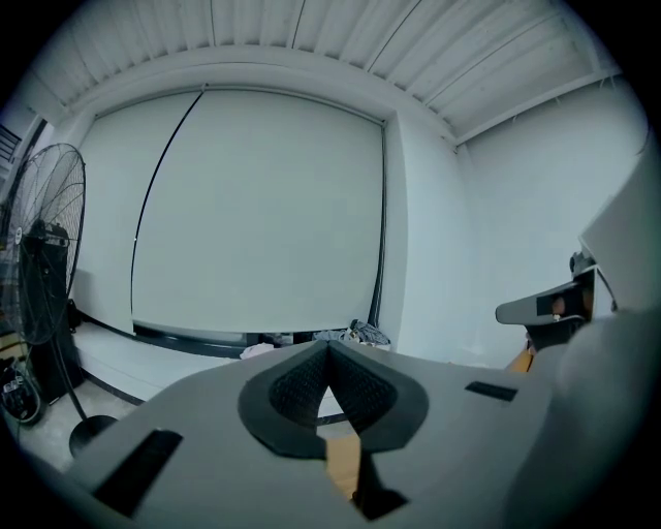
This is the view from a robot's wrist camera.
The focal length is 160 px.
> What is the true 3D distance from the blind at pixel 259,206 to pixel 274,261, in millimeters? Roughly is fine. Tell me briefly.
Around 315 millimetres, point to point.
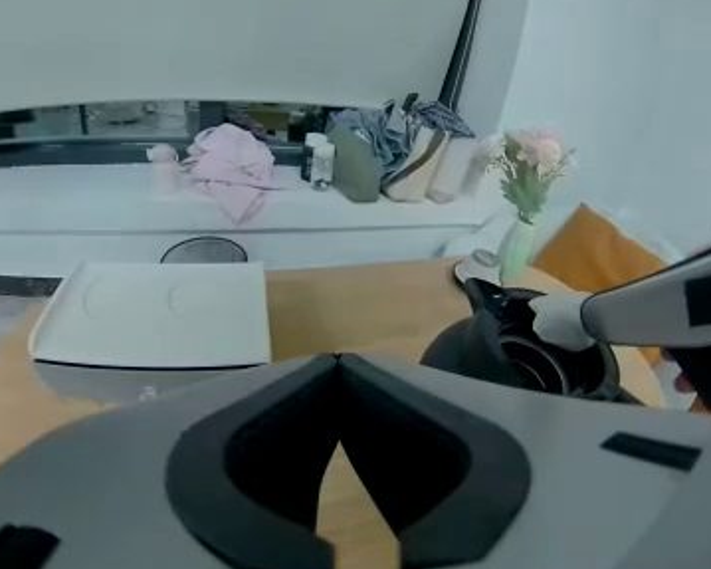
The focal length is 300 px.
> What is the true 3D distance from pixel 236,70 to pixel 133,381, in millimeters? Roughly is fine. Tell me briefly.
Around 772 millimetres, point to point.
